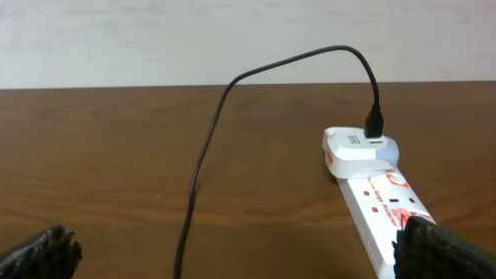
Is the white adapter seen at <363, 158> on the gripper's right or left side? right
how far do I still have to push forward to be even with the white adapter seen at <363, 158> about 22 cm
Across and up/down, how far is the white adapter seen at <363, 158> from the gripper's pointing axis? right by 13 cm, down by 9 cm
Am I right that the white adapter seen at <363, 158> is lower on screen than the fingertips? no
